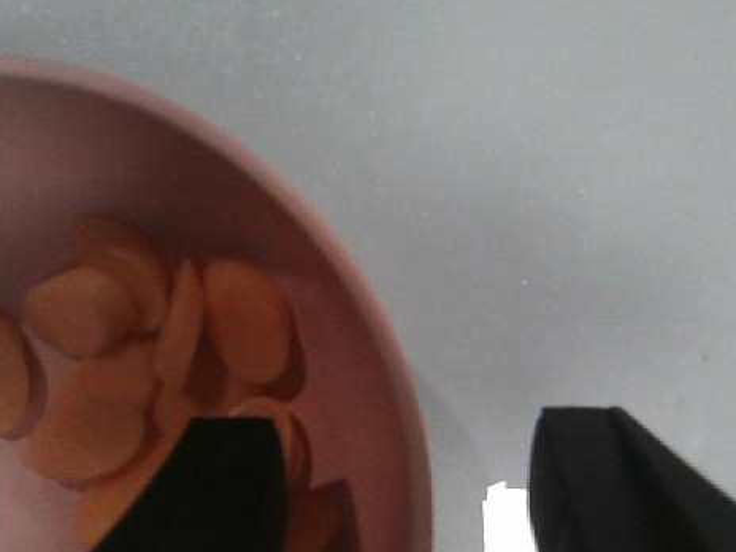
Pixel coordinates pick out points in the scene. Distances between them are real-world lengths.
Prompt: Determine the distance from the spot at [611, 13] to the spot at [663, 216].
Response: 46 mm

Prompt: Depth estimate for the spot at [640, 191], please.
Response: 170 mm

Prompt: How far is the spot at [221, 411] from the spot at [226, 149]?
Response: 64 mm

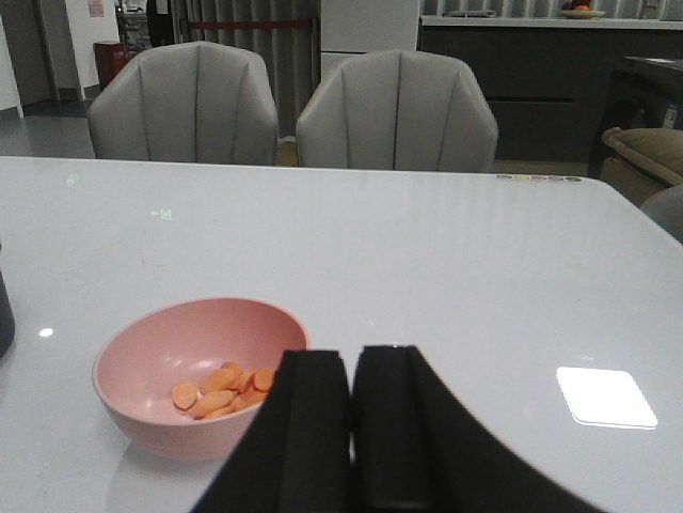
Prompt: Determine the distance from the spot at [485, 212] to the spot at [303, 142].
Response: 615 mm

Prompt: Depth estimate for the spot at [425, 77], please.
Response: 1283 mm

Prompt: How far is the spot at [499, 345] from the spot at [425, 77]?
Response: 973 mm

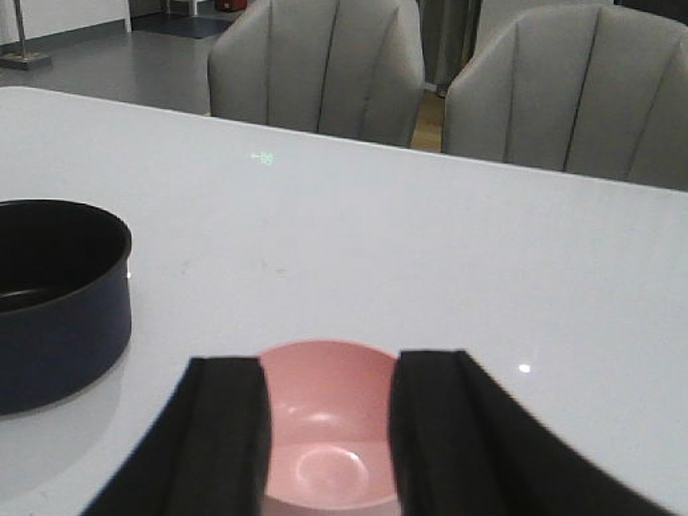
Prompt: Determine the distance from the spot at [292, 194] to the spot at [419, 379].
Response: 680 mm

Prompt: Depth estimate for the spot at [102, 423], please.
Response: 431 mm

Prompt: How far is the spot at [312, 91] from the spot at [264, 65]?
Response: 120 mm

